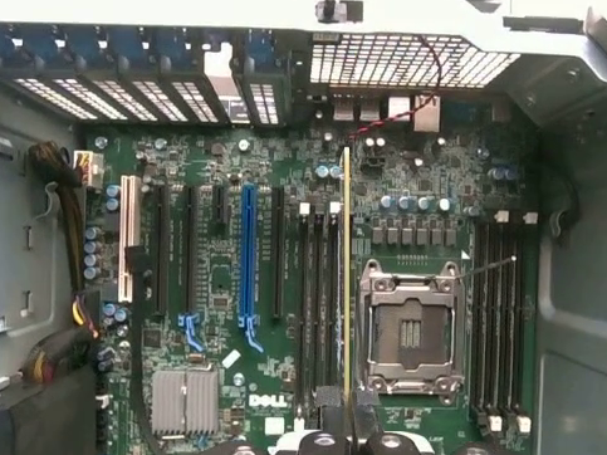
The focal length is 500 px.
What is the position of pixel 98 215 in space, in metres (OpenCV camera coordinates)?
(-0.144, -0.008, 0.351)

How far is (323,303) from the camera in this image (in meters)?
0.348

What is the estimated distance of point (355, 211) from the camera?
1.155 ft

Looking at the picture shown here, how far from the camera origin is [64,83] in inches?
10.42

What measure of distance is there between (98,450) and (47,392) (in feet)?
0.332

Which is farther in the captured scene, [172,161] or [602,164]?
[172,161]

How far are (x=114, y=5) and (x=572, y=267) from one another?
0.984 feet

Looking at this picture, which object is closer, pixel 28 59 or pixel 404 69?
pixel 28 59

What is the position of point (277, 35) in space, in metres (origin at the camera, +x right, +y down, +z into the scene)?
(-0.012, -0.091, 0.239)

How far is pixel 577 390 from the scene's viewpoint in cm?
29.9

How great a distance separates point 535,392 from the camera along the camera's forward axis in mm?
344

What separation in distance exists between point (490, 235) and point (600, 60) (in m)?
0.153

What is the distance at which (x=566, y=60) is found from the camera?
0.778 feet

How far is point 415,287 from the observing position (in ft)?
1.133

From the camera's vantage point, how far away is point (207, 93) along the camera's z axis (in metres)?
0.278

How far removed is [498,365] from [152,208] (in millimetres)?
270

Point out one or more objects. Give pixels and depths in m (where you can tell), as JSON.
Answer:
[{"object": "ram", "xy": [347, 277]}, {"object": "CPU socket", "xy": [409, 336], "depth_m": 0.347}]

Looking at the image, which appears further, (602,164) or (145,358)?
(145,358)
